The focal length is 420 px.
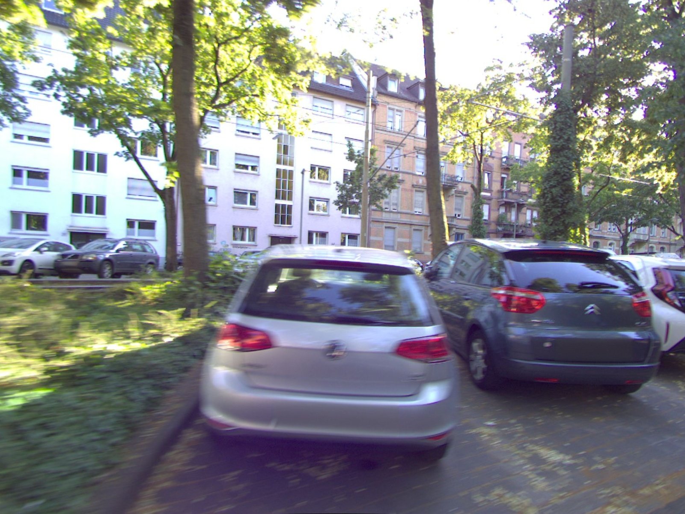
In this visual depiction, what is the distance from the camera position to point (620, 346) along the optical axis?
4178 millimetres

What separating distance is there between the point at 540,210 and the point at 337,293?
37.4 ft

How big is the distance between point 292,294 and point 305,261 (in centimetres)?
22

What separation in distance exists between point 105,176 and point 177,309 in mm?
27291

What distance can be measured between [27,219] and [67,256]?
61.2 ft

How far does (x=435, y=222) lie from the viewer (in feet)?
33.0

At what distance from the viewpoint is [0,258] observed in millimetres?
14203

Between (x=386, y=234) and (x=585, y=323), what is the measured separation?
3629 cm

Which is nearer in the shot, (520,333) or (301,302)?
(301,302)

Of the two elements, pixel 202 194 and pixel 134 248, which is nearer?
pixel 202 194

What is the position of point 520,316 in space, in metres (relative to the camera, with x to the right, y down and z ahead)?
(1.77, 0.57, 4.21)

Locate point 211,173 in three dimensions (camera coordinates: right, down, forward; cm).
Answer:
(-997, -609, 3204)

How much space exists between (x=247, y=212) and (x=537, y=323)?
102ft

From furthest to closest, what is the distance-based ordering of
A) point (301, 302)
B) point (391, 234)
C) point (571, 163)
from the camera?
1. point (391, 234)
2. point (571, 163)
3. point (301, 302)

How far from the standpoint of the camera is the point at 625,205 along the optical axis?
39522mm

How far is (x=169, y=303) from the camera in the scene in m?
6.12

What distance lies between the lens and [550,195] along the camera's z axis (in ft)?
40.3

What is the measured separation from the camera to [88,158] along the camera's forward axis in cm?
2823

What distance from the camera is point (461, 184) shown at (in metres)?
44.5

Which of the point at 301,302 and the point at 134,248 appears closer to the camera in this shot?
the point at 301,302

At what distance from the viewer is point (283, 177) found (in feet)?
124

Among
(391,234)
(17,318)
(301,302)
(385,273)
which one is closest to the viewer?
(301,302)

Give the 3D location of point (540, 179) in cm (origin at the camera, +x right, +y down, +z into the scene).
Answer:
(580, -218, 1241)
